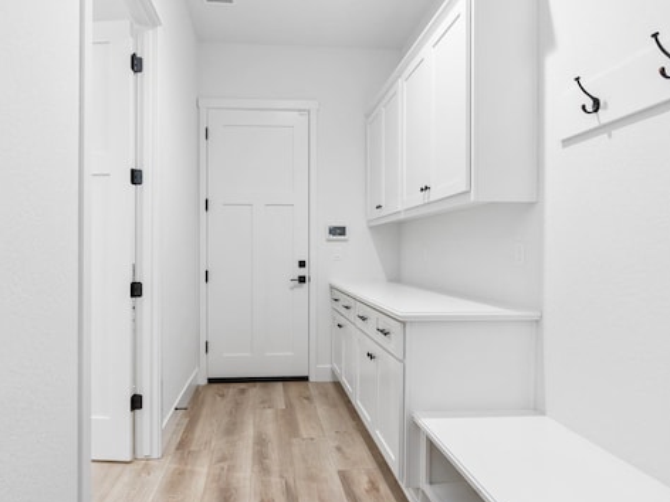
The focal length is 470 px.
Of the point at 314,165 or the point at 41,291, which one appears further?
the point at 314,165

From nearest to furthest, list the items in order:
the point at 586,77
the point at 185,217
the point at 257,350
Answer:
the point at 586,77 < the point at 185,217 < the point at 257,350

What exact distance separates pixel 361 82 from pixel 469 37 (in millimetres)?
2153

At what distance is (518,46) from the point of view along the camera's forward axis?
2.10 m

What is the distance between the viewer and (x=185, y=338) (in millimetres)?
3260

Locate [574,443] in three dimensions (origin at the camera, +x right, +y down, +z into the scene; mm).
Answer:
(843, 685, 1727)

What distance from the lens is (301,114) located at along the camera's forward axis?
403cm

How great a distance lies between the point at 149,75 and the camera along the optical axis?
7.78 ft

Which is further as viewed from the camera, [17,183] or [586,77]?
[586,77]

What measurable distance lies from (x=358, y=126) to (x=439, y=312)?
8.19 ft

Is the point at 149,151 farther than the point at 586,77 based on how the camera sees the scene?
Yes

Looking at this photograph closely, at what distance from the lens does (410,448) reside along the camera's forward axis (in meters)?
2.04

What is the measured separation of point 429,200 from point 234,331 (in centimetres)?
216

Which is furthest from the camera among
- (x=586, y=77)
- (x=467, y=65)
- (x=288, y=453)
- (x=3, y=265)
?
(x=288, y=453)

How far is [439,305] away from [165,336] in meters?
1.51

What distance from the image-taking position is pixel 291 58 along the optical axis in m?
4.03

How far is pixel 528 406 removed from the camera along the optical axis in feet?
6.82

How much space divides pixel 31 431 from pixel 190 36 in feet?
10.6

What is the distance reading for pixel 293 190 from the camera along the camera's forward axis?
13.2 ft

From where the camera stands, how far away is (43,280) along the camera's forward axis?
3.63ft

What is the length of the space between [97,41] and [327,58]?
2.19 metres

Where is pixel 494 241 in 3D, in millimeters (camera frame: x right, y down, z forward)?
(805, -45, 2455)

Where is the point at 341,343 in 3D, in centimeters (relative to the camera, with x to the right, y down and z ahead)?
(4, 70, 351)
